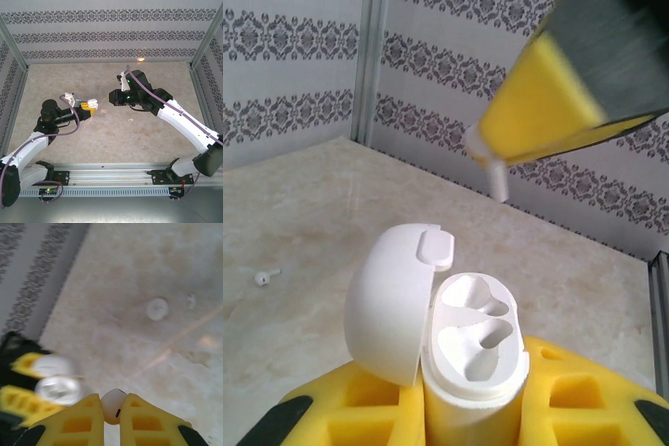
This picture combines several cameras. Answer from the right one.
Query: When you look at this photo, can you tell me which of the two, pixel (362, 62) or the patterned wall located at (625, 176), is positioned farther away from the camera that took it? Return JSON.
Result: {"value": "pixel (362, 62)"}
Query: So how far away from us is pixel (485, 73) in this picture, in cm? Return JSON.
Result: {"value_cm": 73.5}
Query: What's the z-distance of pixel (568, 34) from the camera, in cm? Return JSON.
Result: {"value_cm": 11.5}
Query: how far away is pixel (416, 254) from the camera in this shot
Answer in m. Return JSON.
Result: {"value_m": 0.073}
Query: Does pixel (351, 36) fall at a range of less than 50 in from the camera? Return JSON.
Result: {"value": true}
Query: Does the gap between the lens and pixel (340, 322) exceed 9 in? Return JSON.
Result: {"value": true}
